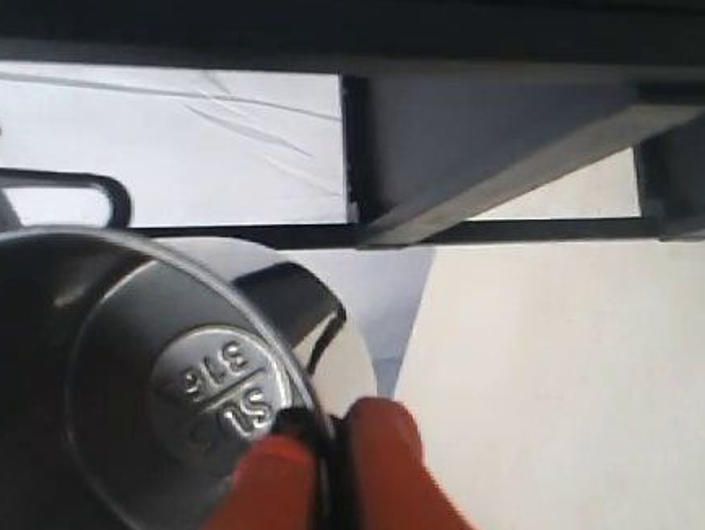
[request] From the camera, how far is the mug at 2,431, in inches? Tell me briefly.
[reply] In this image, the depth of the mug at 2,431 is roughly 6.0 in.
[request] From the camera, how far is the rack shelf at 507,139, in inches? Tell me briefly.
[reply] In this image, the depth of the rack shelf at 507,139 is roughly 8.5 in.
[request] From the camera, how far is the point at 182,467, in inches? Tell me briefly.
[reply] In this image, the depth of the point at 182,467 is roughly 6.5 in.
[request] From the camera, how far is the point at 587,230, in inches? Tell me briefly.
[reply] In this image, the depth of the point at 587,230 is roughly 15.2 in.
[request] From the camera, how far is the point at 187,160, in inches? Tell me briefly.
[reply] In this image, the depth of the point at 187,160 is roughly 27.5 in.
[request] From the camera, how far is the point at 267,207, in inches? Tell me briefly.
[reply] In this image, the depth of the point at 267,207 is roughly 29.5 in.
